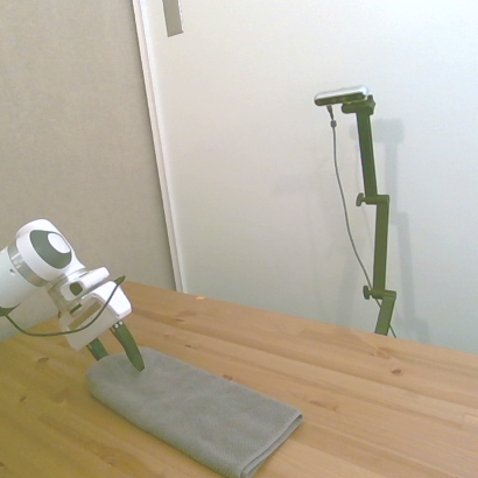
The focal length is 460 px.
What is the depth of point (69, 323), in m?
0.932
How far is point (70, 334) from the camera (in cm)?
93.8
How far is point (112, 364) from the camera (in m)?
0.923
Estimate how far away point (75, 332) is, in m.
0.927
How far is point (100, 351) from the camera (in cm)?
92.2
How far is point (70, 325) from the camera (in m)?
0.933
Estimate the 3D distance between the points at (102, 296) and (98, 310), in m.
0.043
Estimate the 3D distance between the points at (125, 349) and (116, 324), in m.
0.050
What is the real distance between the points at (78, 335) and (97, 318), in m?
0.085
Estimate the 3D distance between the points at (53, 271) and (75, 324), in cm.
16.8
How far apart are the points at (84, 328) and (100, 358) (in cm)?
7.1
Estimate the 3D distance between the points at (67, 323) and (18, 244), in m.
0.219
